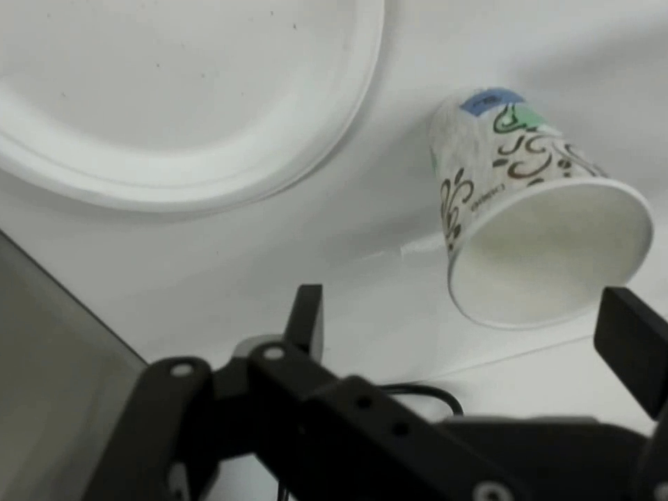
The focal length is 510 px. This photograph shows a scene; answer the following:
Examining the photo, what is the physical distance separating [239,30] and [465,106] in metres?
0.119

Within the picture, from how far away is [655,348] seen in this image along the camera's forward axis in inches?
4.86

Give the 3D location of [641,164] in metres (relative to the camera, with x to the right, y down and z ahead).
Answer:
(0.199, -0.056, 0.321)

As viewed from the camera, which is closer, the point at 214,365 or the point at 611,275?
the point at 611,275

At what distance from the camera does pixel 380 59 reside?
266 millimetres

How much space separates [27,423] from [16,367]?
0.115 ft

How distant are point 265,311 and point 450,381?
0.190 metres

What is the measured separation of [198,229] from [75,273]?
0.312 ft

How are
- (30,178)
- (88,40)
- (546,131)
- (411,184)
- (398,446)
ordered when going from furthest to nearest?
(411,184), (30,178), (88,40), (546,131), (398,446)

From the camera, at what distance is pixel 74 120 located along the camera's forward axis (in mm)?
279

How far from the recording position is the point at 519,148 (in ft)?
0.684

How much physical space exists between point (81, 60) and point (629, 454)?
276 millimetres

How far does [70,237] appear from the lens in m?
0.336

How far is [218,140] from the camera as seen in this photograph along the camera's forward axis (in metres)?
0.292

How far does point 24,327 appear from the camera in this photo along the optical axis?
0.340 metres

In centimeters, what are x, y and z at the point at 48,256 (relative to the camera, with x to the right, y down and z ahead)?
(-18.6, 0.4, 34.6)

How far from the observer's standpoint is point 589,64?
27.3cm

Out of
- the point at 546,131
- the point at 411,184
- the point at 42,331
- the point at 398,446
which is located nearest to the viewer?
the point at 398,446

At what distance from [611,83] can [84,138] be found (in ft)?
0.964

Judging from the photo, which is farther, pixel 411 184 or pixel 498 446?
pixel 411 184

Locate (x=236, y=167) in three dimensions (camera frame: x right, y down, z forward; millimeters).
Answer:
(-56, -48, 297)

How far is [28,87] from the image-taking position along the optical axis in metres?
0.265

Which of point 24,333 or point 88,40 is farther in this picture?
point 24,333
